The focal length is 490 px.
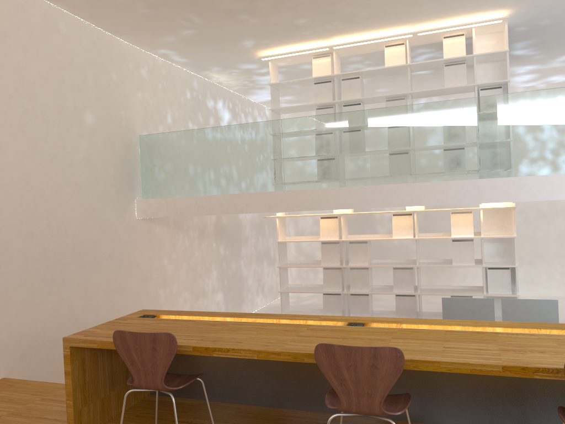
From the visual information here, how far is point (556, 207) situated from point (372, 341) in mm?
8019

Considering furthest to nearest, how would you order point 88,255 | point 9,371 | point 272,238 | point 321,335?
point 272,238 > point 88,255 > point 9,371 > point 321,335

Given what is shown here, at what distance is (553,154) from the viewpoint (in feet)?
14.3

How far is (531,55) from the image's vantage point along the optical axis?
7080 mm

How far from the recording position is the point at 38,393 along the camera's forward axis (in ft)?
11.9

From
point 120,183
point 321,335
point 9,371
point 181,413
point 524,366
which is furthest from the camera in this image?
point 120,183

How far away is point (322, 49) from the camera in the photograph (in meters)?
6.10

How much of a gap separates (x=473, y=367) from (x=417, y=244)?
3973 millimetres

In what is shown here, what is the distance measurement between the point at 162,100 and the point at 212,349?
460 centimetres

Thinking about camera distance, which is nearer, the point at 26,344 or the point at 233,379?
the point at 233,379

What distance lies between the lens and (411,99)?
5903 mm

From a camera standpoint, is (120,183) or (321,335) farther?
(120,183)

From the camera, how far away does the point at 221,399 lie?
3300 millimetres

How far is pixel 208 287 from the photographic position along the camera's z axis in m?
7.30

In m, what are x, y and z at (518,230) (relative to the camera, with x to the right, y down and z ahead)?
(4.44, 0.35, 9.21)

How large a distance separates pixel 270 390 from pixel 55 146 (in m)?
3.12

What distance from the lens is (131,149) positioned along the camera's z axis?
5.73 meters

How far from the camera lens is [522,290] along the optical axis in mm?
9211

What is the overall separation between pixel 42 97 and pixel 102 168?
3.22ft

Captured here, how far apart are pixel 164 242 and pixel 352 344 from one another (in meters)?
4.30

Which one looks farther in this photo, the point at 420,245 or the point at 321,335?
the point at 420,245

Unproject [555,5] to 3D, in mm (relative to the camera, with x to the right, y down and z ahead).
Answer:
(2919, -2206, 5225)

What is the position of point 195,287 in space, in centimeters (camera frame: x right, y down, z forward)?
(-124, 107, 696)
